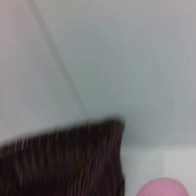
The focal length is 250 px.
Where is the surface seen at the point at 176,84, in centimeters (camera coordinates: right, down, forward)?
(13.4, -2.3, 42.3)

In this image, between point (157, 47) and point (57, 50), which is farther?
point (57, 50)

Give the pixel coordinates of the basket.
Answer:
(59,163)

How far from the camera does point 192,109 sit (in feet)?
1.436

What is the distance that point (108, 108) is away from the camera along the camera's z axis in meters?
0.537

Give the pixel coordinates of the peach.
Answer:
(163, 187)

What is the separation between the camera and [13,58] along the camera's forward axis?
0.541 m

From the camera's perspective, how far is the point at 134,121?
1.697ft

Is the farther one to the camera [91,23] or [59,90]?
[59,90]

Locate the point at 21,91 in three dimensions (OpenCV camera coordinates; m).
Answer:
(-0.185, -0.015, 0.605)

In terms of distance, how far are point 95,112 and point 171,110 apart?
17.5cm

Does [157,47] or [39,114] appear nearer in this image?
[157,47]

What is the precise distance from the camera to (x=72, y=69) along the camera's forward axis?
0.499 metres

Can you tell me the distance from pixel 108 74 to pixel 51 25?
5.48 inches

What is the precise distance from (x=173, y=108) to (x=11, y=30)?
34.9cm

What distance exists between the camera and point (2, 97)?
25.10 inches

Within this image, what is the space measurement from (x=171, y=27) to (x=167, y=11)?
24 millimetres

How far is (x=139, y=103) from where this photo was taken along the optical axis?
1.623ft

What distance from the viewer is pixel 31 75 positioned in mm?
555
